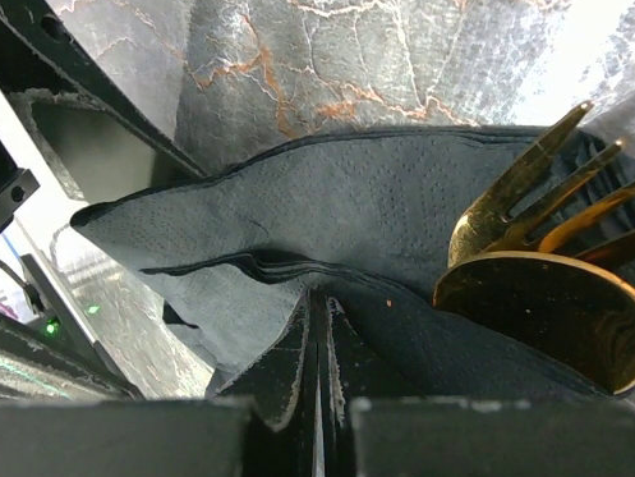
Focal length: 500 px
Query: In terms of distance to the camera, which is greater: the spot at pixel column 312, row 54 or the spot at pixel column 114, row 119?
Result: The spot at pixel column 114, row 119.
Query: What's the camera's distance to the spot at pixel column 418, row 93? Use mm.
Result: Roughly 103 mm.
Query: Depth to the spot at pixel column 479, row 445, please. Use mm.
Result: Roughly 32 mm.
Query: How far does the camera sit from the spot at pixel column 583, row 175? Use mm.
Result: Roughly 79 mm.
